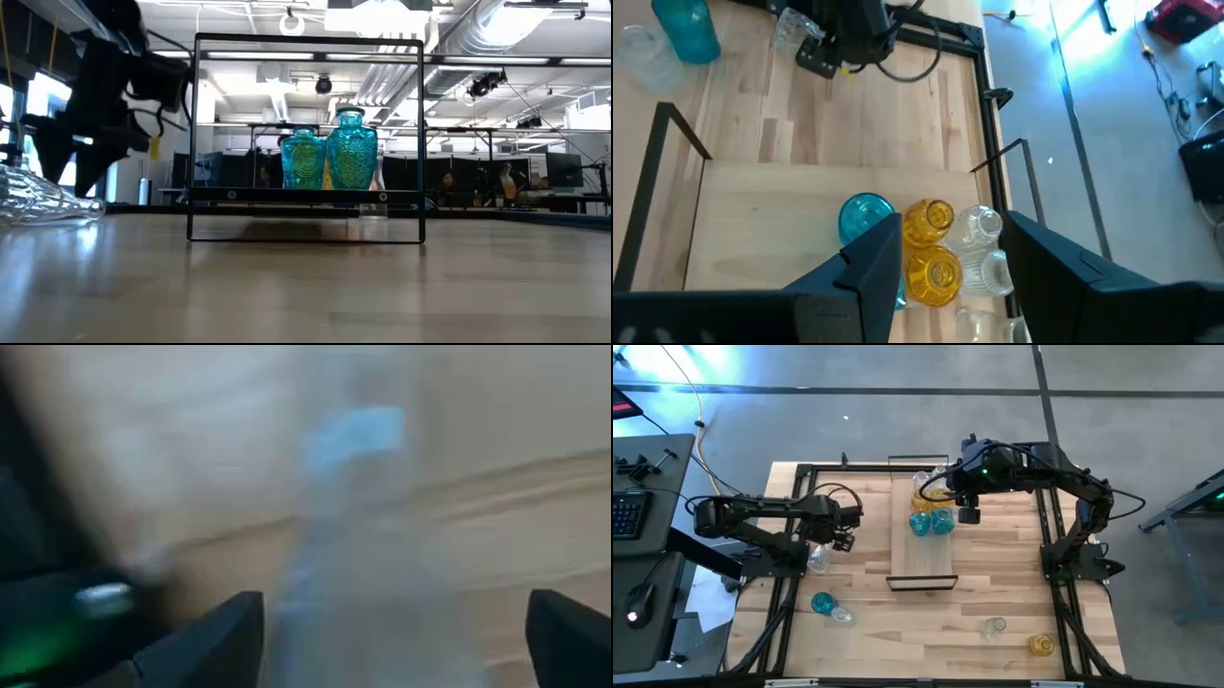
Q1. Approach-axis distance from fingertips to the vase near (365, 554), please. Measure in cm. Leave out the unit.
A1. 4.4

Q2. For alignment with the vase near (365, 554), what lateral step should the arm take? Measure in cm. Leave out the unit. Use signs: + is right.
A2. -0.7

